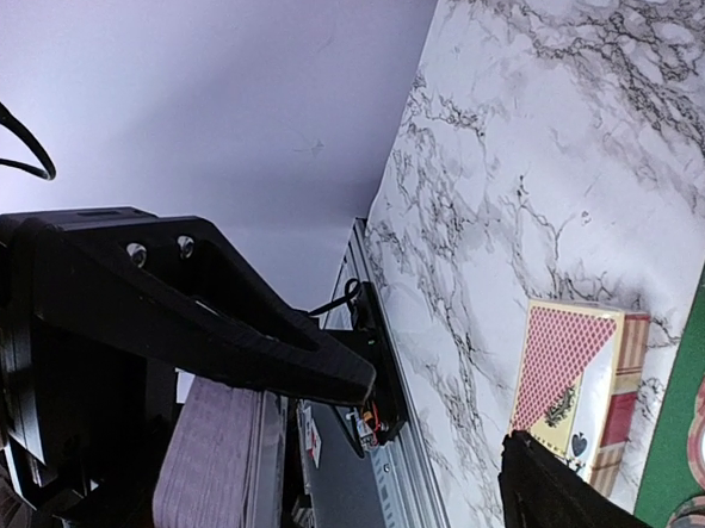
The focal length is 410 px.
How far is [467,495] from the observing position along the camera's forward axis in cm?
25.8

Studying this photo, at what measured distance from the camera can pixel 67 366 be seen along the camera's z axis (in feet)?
0.29

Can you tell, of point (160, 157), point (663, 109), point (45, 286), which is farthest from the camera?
point (160, 157)

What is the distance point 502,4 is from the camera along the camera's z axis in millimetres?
263

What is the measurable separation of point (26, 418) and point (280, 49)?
457mm

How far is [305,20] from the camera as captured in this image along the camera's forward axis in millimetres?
415

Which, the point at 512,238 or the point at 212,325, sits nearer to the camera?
the point at 212,325

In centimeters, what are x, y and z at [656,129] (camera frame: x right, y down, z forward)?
(13.8, -6.0, 14.4)

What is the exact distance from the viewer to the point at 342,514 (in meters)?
0.52

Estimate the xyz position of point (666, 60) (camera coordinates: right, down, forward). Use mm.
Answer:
(144, -93, 134)

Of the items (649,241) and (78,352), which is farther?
(649,241)

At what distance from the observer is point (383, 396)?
1.335ft

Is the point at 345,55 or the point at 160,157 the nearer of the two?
the point at 345,55

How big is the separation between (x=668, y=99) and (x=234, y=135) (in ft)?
1.53

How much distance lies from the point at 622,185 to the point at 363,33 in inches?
14.80

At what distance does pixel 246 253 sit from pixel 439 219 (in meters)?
0.35

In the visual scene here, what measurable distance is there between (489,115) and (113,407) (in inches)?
11.61

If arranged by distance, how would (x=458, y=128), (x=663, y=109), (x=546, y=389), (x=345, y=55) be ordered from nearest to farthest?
1. (x=663, y=109)
2. (x=546, y=389)
3. (x=458, y=128)
4. (x=345, y=55)

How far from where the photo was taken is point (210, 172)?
1.696 ft

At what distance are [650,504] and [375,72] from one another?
0.49 metres

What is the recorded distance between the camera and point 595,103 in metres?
0.18

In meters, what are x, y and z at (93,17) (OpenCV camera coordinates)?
(-0.303, -0.285, 0.353)

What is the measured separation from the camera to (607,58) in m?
0.17
